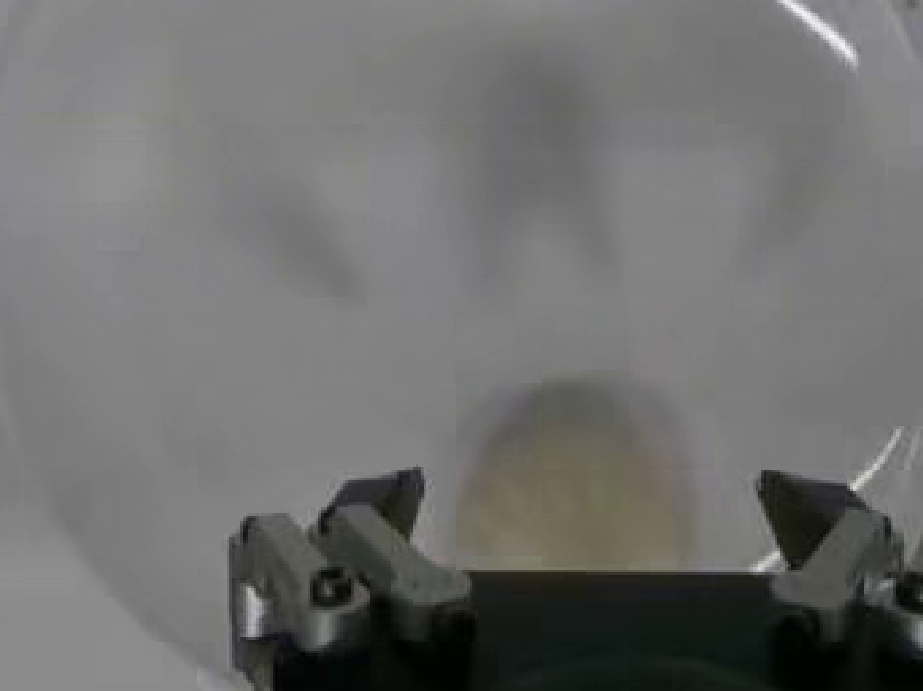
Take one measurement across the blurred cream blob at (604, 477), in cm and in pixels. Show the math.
Actual size ≈ 7.7 cm
Endpoints: (468, 477), (684, 477)
Size in pixels = 684 - 468 = 216 px
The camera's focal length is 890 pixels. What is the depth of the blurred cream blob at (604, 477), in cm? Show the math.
Distance = focal length · actual size / size in pixels = 890 · 7.7 / 216 = 31.7 cm
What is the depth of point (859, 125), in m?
0.325
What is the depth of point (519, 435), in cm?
30.8
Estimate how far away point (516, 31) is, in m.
0.306
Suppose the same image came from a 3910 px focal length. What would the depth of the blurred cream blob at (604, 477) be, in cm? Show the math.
Distance = focal length · actual size / size in pixels = 3910 · 7.7 / 216 = 139.4 cm
